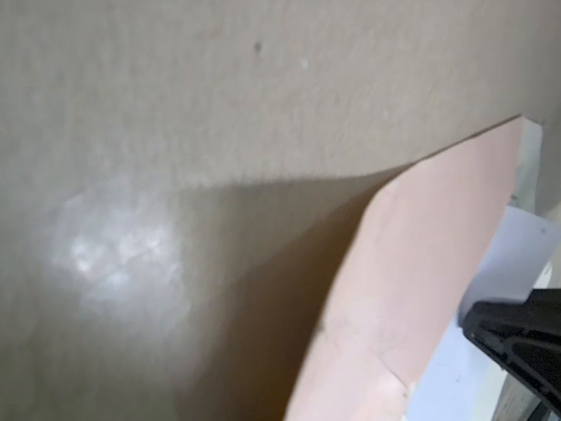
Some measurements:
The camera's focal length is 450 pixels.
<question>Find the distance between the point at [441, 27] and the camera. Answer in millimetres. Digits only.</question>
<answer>88</answer>
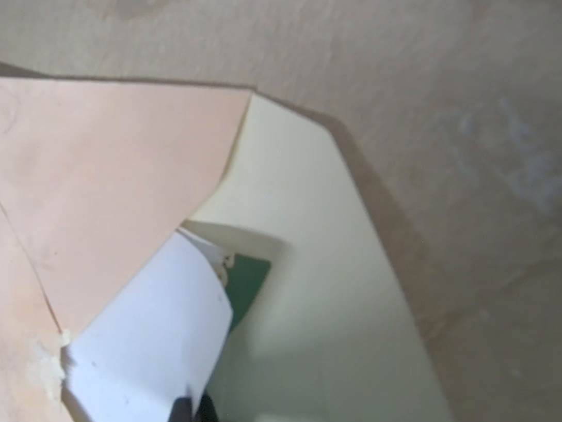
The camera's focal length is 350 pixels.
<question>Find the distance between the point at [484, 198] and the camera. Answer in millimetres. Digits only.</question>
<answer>76</answer>
